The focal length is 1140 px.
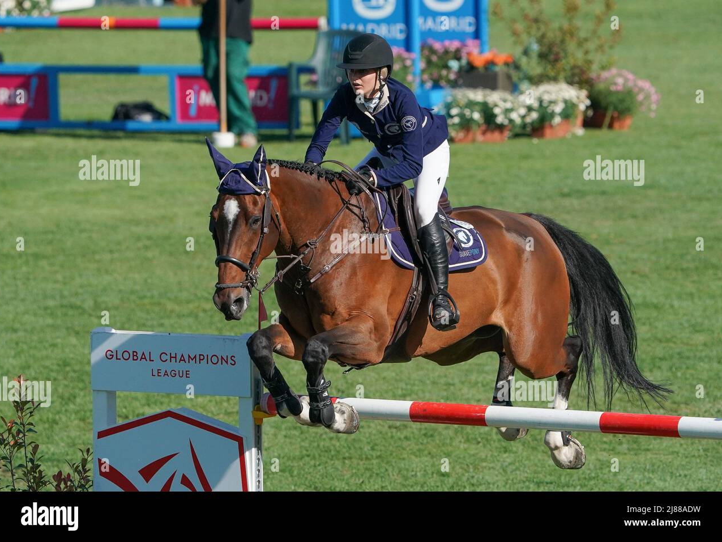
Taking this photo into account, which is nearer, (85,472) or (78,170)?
(85,472)

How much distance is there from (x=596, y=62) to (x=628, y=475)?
17753 millimetres

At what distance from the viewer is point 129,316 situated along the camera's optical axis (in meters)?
11.7

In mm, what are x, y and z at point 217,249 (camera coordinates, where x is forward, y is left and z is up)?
(5367, 676, 100)

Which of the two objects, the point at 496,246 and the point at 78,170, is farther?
the point at 78,170

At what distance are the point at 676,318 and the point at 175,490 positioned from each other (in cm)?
708

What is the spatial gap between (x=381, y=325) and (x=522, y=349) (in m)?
1.09

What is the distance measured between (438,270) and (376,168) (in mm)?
703

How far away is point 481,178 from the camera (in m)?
16.6

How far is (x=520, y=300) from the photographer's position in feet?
21.5

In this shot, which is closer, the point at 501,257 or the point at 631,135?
the point at 501,257

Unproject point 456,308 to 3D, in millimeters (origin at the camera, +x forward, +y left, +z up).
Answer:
(6024, -507, -196)

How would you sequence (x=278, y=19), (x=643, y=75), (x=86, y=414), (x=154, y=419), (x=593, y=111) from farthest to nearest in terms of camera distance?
(x=643, y=75)
(x=593, y=111)
(x=278, y=19)
(x=86, y=414)
(x=154, y=419)

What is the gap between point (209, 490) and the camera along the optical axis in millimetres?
5777

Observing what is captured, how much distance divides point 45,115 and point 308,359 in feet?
51.3

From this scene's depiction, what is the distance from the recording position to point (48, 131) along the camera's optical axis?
20.7 metres

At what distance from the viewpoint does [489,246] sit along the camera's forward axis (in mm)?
6512

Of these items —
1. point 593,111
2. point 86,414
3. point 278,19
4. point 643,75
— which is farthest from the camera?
point 643,75

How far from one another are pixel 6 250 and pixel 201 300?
334 cm

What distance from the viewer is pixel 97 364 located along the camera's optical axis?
6.02 m

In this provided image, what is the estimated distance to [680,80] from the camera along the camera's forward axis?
2550 centimetres

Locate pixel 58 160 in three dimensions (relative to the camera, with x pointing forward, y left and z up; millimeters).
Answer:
(18264, 4855, 1769)

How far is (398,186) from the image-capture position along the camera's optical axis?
6.21m
